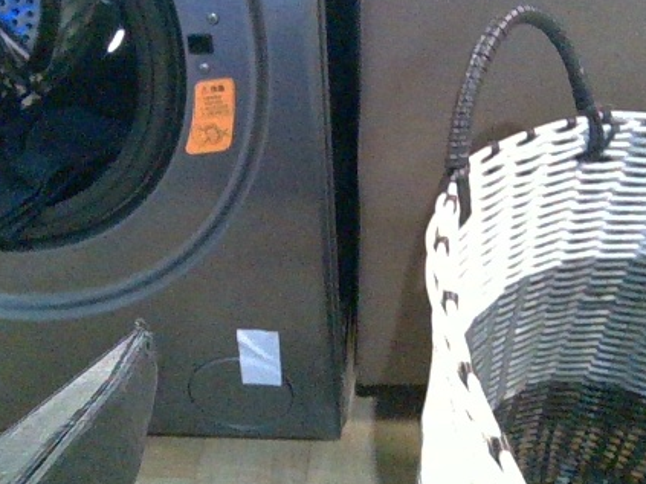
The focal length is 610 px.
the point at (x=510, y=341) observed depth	48.4 cm
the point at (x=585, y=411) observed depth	53.2 cm
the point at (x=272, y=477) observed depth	63.7 cm
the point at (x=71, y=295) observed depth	52.4 cm
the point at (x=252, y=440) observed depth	65.4 cm
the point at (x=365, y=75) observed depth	37.2 cm
